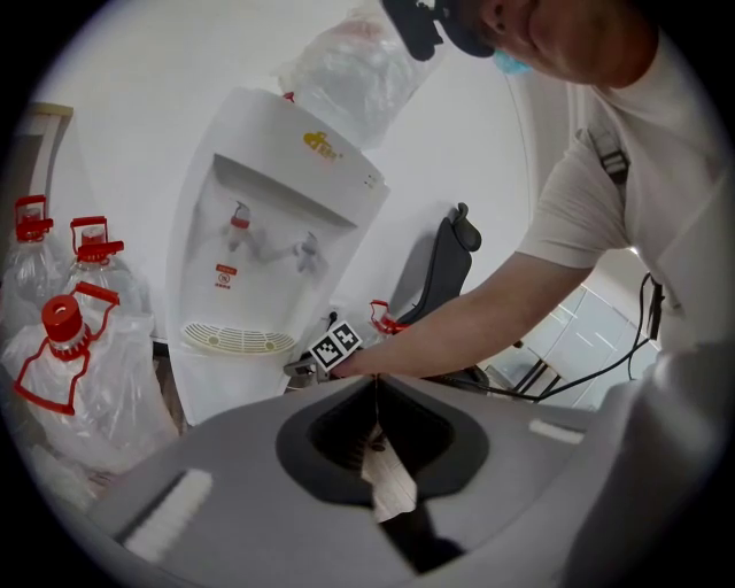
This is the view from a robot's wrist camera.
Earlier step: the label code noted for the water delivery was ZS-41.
Input: Depth to the drip tray near (236, 339), please. I need it in m. Format: JSON
Output: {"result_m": 0.285}
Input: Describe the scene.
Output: A person in a white short-sleeved top reaches an arm across a room with white walls. A white water dispenser stands in the middle, with clear plastic bottles with red handles to its left and a black chair behind. Dark and grey gripper parts fill the bottom of the view.
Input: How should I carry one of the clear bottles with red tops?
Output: Lift it by its red handle and keep it upright, without squeezing the soft plastic sides.
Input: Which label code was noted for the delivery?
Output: The label code noted for the water delivery was ZS-41.
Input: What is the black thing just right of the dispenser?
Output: A black chair
